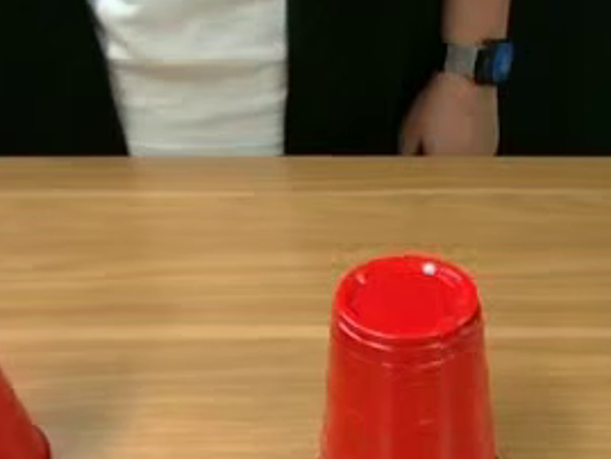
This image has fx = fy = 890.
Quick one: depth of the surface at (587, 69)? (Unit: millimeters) 1019 millimeters
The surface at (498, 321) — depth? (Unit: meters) 0.533 meters
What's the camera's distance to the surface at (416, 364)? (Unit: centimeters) 35.1 centimeters
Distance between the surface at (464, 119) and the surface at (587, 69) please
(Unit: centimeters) 33.1 centimeters
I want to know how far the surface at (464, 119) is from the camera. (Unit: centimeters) 76.3 centimeters
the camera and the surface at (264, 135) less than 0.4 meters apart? no
